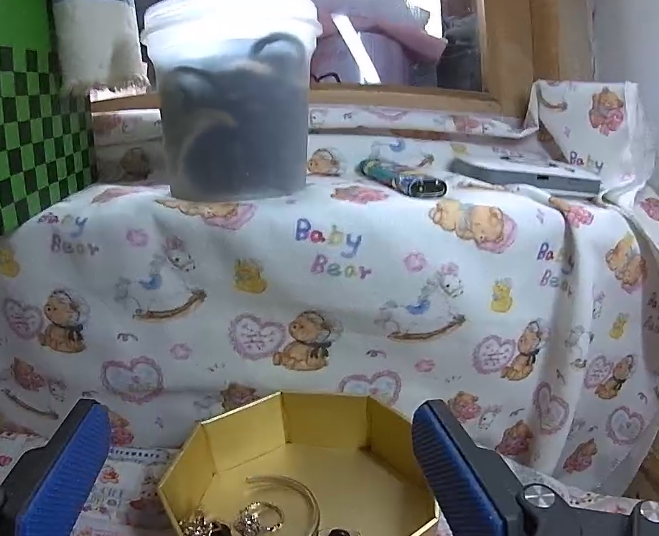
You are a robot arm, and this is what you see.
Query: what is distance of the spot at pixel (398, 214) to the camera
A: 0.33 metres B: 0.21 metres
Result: B
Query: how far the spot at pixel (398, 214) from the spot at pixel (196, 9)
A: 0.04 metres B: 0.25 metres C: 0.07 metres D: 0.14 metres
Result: D
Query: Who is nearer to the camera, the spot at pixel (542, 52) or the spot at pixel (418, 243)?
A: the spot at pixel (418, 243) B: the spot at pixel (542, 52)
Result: A
